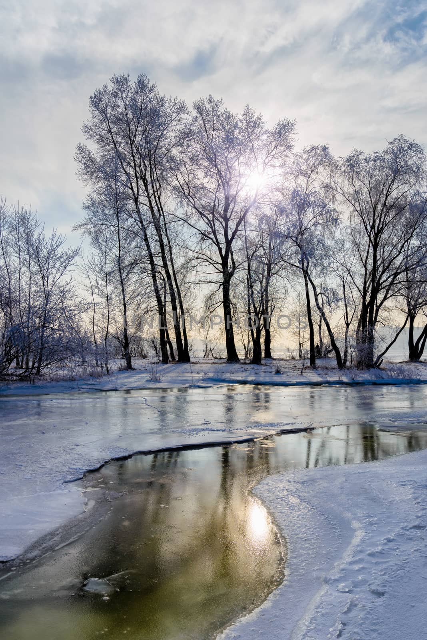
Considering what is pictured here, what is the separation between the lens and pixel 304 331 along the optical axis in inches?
1769

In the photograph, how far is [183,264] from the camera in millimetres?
23781

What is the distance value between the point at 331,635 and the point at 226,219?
22269 mm

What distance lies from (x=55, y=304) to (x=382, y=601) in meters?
14.8

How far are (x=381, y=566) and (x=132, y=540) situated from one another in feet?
6.65

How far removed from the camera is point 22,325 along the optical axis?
15219 mm

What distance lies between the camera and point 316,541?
12.9 ft

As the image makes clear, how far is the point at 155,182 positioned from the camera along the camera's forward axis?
24.5 metres

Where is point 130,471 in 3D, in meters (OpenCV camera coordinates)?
(-1.10, 2.00, 5.98)

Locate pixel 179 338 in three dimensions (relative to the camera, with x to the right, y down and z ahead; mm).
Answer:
(-1857, 1000, 24828)

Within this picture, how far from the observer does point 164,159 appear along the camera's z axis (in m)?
23.7

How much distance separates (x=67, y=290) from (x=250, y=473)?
12333 millimetres

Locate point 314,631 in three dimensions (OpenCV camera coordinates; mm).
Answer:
(573, 1777, 2576)

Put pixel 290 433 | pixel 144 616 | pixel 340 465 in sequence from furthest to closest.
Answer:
pixel 290 433
pixel 340 465
pixel 144 616

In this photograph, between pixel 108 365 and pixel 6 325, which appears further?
pixel 108 365

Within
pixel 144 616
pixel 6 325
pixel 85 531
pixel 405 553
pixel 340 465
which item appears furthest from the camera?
pixel 6 325

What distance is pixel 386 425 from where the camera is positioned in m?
9.20

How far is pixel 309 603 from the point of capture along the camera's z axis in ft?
9.53

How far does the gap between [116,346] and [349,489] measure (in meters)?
19.3

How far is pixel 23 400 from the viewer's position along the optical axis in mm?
12281

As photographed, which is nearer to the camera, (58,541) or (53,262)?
(58,541)

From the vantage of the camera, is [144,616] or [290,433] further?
[290,433]

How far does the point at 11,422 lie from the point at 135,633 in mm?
7271
